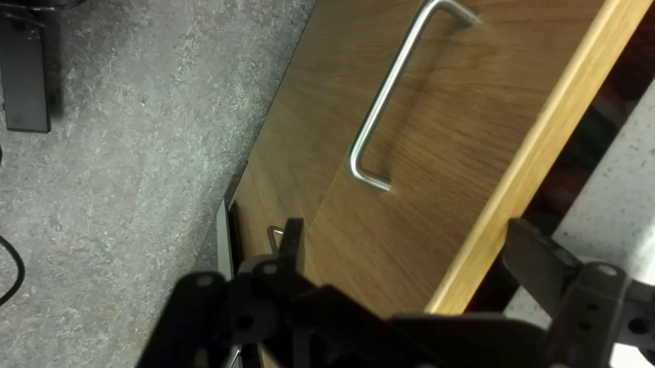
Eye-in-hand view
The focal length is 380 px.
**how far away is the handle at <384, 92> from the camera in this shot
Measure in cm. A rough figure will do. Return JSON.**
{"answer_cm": 20}

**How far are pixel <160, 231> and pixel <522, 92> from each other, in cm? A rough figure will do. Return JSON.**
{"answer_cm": 97}

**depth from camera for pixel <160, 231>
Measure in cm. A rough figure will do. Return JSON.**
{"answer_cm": 96}

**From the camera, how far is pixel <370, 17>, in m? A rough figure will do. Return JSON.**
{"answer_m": 0.48}

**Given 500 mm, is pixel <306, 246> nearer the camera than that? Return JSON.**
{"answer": true}

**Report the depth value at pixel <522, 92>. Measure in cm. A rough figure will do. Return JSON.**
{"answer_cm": 16}

